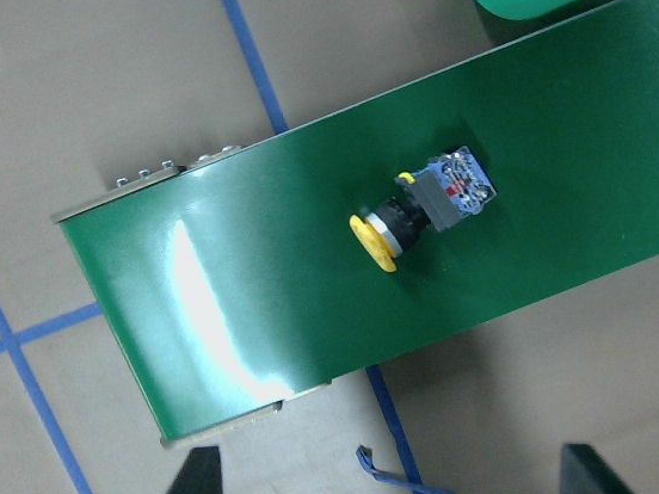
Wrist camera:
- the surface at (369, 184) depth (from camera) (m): 0.320
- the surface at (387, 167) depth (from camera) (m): 0.319
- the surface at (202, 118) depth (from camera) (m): 0.387
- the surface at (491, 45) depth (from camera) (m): 0.380
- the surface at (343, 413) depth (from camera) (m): 0.419
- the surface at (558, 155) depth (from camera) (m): 0.318
